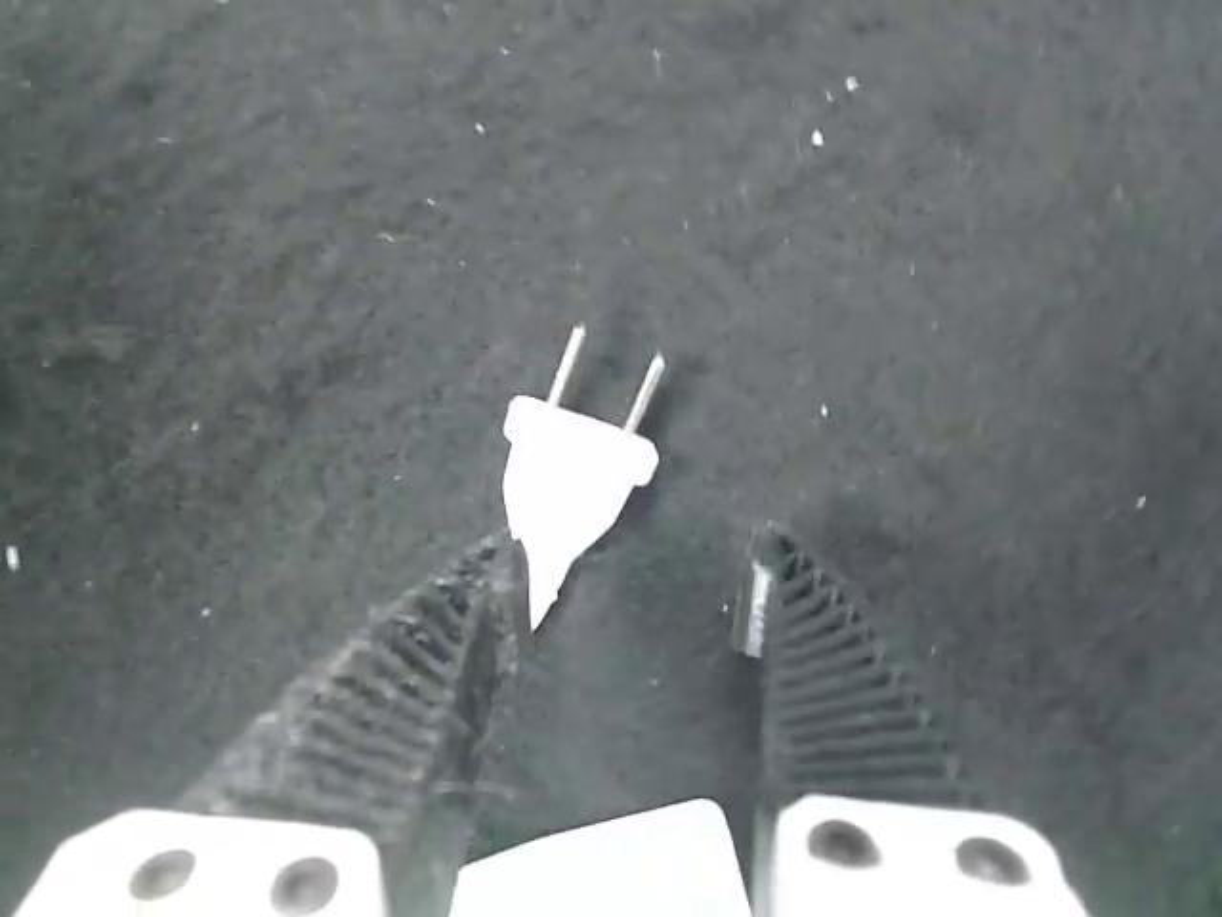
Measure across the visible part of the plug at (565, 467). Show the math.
True size ≈ 2.4 cm
Endpoints: (505, 421), (621, 511)
Size in pixels = √((621 − 505)² + (511 − 421)²) = 147 px
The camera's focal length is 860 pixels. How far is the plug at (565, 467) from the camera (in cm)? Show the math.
Distance = focal length × true size / size in pixels = 860 × 2.4 / 147 = 14.0 cm
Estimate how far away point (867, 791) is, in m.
0.082
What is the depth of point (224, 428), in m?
0.144
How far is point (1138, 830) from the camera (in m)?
0.153
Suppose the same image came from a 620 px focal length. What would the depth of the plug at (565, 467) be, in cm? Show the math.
Distance = focal length × true size / size in pixels = 620 × 2.4 / 147 = 10.1 cm
